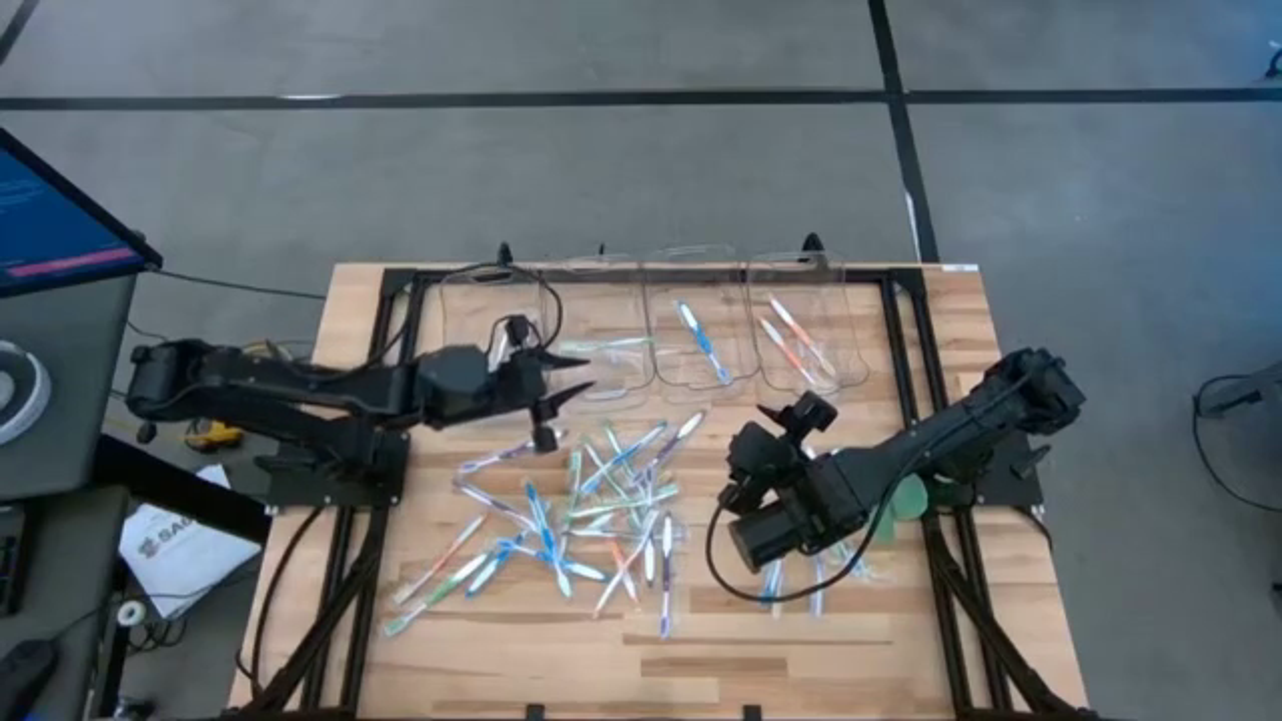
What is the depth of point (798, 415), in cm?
76.7
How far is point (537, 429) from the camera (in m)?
0.81
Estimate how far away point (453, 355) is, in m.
0.72
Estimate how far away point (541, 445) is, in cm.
80.5
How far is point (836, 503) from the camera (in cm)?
62.6
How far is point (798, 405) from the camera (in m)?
0.77
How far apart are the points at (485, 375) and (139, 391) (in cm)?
36.5
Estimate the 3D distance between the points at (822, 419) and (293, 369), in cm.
61.8
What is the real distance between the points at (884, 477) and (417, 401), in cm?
51.7
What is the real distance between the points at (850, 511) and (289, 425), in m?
0.70
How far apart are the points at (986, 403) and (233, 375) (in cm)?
78.1
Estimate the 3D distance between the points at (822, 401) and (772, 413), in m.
0.08
